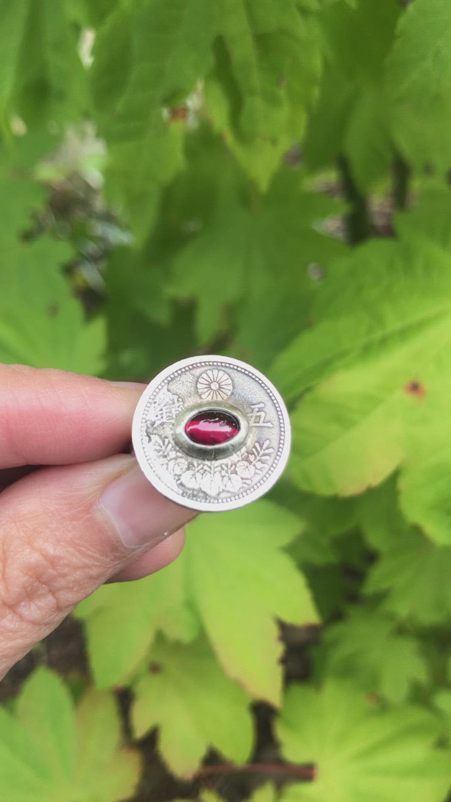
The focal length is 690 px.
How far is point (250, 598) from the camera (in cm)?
18.4
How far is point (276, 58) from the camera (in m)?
0.138
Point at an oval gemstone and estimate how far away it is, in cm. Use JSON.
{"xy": [211, 428], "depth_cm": 12.3}
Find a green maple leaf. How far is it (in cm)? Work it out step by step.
Position in the image: (209, 599)
Edge pixels: (89, 649), (293, 565)
Span in pixels = √((293 - 89)² + (649 - 565)²) = 221 px
Actual span ≈ 6.0 cm
Distance = focal length × actual span / span in pixels = 690 × 6.0 / 221 = 18.7 cm
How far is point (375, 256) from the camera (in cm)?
17.1
